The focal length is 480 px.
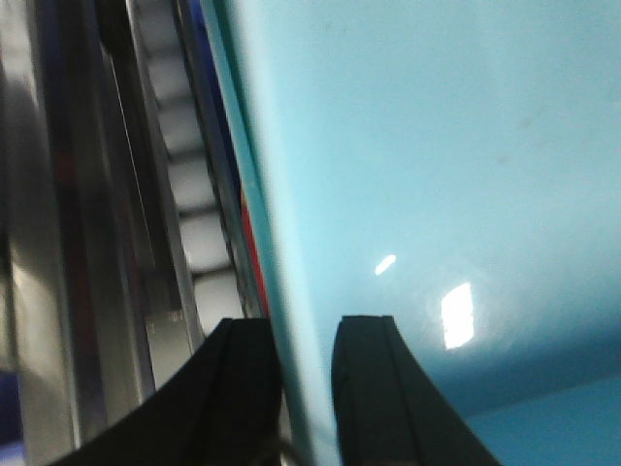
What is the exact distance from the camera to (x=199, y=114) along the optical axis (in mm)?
280

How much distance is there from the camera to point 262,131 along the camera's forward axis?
0.416ft

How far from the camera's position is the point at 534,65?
0.688ft

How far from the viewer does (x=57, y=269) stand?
252mm

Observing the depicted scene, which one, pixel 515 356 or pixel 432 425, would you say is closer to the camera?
pixel 432 425

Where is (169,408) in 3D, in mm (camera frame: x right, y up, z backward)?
(-20, -30, -74)

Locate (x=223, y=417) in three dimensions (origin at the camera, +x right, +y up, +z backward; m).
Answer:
(-0.012, -0.032, -0.076)

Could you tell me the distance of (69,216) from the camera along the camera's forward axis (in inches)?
10.28

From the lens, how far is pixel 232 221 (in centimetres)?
25.6

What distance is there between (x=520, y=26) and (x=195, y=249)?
7.43 inches

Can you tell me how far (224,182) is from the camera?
0.26 m

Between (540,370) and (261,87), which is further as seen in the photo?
(540,370)

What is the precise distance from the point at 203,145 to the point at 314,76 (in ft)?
0.30

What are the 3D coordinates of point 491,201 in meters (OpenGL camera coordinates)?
(0.083, 0.004, -0.210)

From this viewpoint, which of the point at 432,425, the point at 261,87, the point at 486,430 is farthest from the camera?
the point at 486,430

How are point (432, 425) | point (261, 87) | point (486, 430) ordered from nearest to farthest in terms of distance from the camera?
1. point (432, 425)
2. point (261, 87)
3. point (486, 430)

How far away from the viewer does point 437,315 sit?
0.689ft

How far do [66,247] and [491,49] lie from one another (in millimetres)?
229

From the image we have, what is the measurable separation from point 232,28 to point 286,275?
65 millimetres

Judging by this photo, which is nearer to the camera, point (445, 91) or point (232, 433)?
point (232, 433)

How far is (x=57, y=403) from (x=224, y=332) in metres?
0.18

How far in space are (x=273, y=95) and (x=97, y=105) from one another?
12.4 cm

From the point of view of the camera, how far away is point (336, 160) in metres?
0.21
